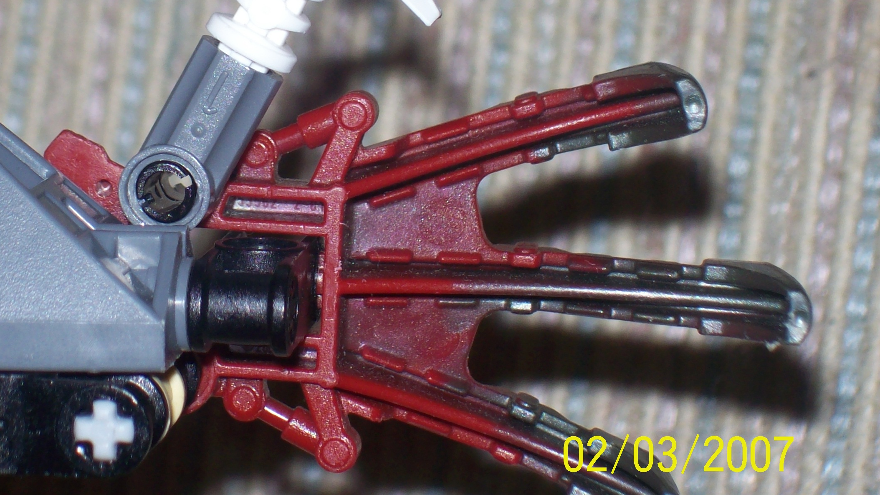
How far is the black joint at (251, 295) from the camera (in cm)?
30.0
